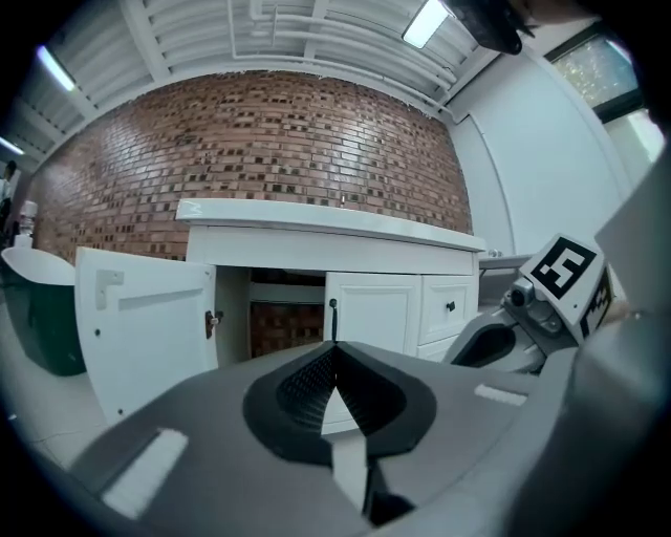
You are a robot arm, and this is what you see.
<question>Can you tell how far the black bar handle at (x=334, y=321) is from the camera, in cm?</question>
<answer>36.1 cm</answer>
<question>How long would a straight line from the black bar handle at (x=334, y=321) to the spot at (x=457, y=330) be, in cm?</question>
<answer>48.5 cm</answer>
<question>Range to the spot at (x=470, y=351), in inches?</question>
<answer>4.9 in</answer>
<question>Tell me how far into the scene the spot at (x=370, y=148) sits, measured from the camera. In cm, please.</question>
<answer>97.2 cm</answer>
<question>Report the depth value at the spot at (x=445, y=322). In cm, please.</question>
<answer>46.6 cm</answer>
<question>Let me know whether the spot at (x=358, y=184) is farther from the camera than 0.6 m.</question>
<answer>yep</answer>
